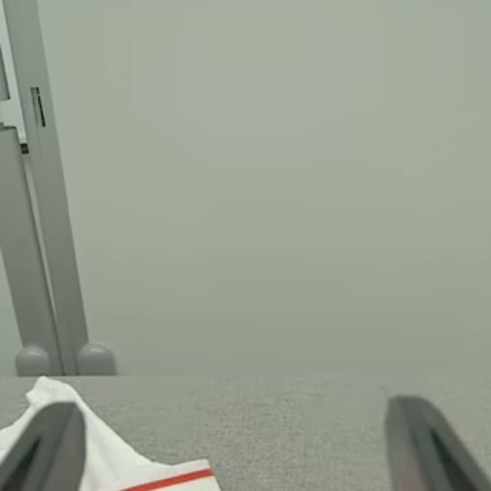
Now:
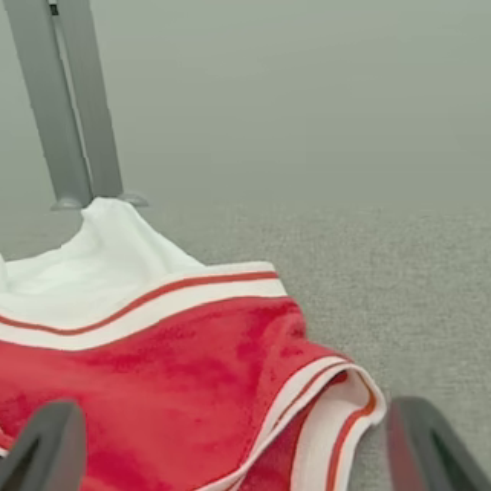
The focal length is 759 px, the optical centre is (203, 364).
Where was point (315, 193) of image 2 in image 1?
[271, 350]
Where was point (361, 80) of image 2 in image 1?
[314, 250]
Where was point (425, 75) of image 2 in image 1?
[373, 248]
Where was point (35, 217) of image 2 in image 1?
out of view
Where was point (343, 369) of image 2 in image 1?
out of view
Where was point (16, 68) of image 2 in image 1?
out of view
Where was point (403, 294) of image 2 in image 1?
out of view
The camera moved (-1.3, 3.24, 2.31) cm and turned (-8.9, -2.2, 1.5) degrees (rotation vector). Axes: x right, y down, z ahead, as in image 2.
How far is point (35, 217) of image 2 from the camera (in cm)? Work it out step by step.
Same point in image 1: out of view, so can't triangulate
Estimated depth ~ 44.8 cm
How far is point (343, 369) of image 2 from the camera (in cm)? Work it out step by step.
Same point in image 1: out of view, so can't triangulate
Estimated depth ~ 25.0 cm
